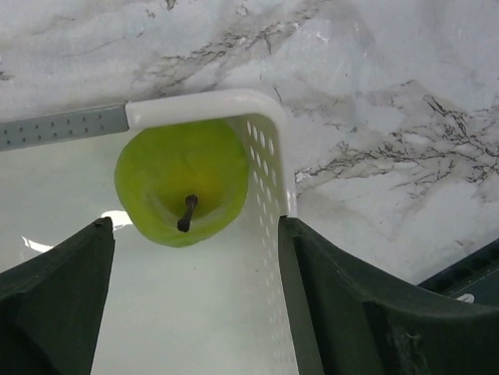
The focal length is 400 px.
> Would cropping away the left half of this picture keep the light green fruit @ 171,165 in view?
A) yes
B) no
B) no
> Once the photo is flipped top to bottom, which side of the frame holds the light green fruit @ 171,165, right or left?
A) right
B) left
B) left
